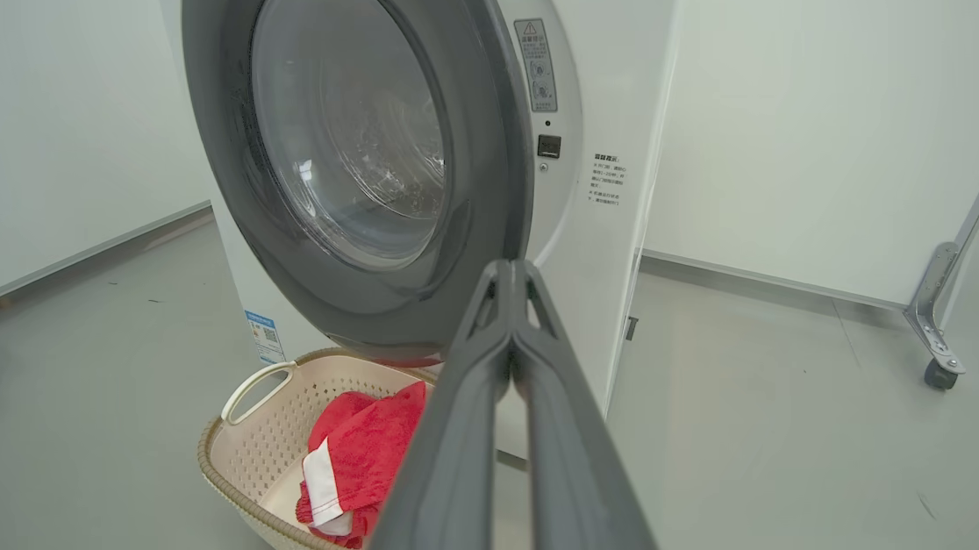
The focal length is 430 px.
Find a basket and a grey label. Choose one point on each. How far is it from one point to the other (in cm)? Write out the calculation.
Basket: pixel (254, 443), depth: about 53.0 cm
Grey label: pixel (527, 26), depth: about 36.3 cm
Gap across the image: about 53.7 cm
Depth gap = 53.0 - 36.3 = 16.7 cm
Distance = sqrt(gap across the image^2 + depth gap^2) = sqrt(53.7^2 + 16.7^2) = 56.2 cm
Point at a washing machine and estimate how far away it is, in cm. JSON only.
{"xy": [461, 96], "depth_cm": 31.2}
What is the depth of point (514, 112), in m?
0.29
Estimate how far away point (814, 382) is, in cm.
76.8
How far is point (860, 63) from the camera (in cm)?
73.3
